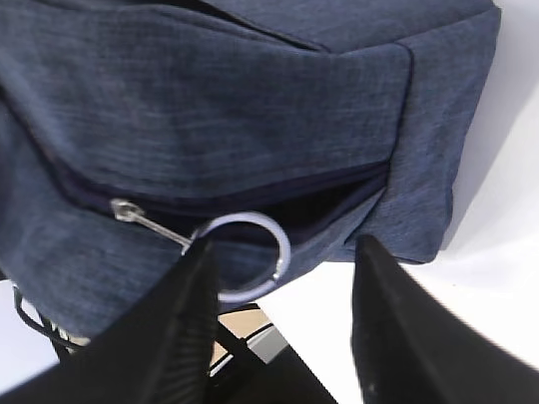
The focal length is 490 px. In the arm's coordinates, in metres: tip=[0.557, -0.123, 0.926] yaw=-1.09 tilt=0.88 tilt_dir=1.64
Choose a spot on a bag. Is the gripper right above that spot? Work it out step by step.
Bag: pixel (197, 86)
Where the gripper would land: (528, 195)
Offset right in the picture: about -0.022 m
Offset up in the picture: about 0.046 m
Picture right, in the arm's axes = (cos(yaw), sin(yaw)) = (cos(-1.09), sin(-1.09)) = (0.462, -0.887)
Picture up, in the arm's axes = (-sin(yaw), cos(yaw)) = (0.887, 0.462)
Move = offset right * picture right + offset up * picture up = -0.022 * (0.462, -0.887) + 0.046 * (0.887, 0.462) = (0.031, 0.041) m
New position = tip + move = (0.557, -0.123) + (0.031, 0.041) = (0.588, -0.082) m
Distance to move = sqrt(0.031^2 + 0.041^2) = 0.051 m
Lined up (within 0.02 m)? 0.051 >= 0.02, so no
